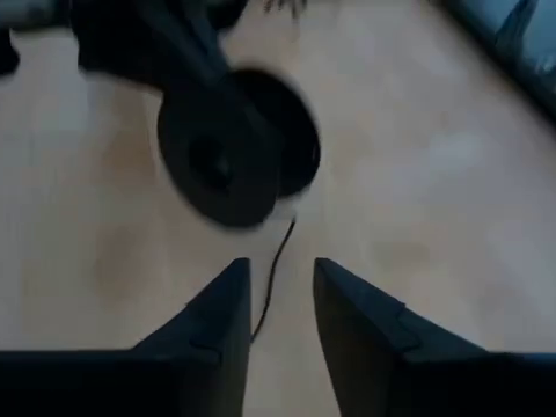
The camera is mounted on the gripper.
Input: How much greater is the camera distance to the surface at (272, 378) than to the surface at (190, 119) in inches? Round it.
Output: About 2 inches.
Input: How much greater is the camera distance to the surface at (510, 88) than to the surface at (260, 119) in inches? Round it.
Output: About 9 inches.
Input: How much greater is the camera distance to the surface at (309, 240) than to the surface at (229, 275) in inches? Round it.
Output: About 6 inches.
Input: What's the range from the camera to the surface at (269, 287) in inches? Round it.
Output: About 9 inches.
Input: Could you work out the distance between the surface at (272, 378) and the surface at (260, 119) in inches? Round it.
Output: About 5 inches.
Input: Find the real distance, not the image one, between the surface at (510, 88) and the surface at (309, 240). Answer in inches. Round it.
Output: About 11 inches.
